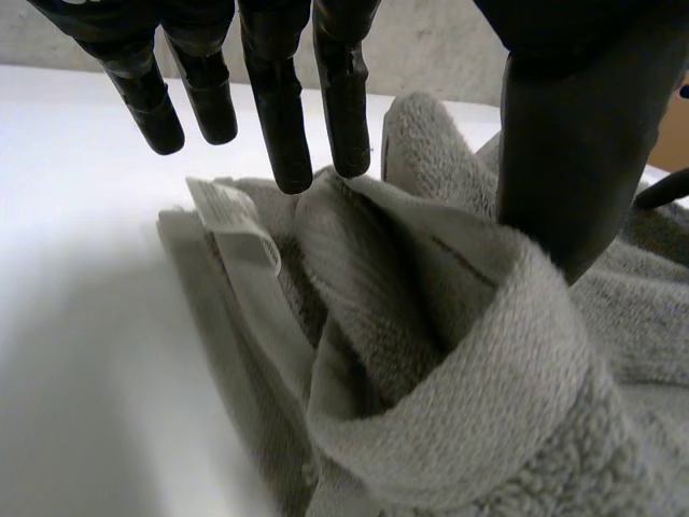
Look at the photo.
**Question:** Which one is more in the foreground, pixel (1,152) or pixel (44,86)?
**Answer:** It looks like pixel (1,152) is nearer.

**Question:** Which object lies further away from the lens, pixel (169,198) or pixel (493,50)?
**Answer:** Pixel (493,50), by depth.

**Question:** Estimate how far pixel (301,42) lies from pixel (169,198) in the physical scene.
**Answer:** Looks like 47.2 cm.

**Question:** Estimate depth: pixel (480,117).
**Answer:** 78.9 cm from the camera.

**Question:** Tell me the distance from the viewpoint to pixel (301,42).
**Answer:** I'd estimate 63.2 cm.

**Question:** From the viewpoint of this shot, is pixel (238,242) under 30 cm away? Return a boolean.
**Answer:** true

**Question:** Work out how far pixel (480,117) is from pixel (238,242).
**Answer:** It's about 72.3 cm.

**Question:** Between pixel (1,152) and pixel (44,86), how far is it?
**Answer:** It comes to 19.8 cm.

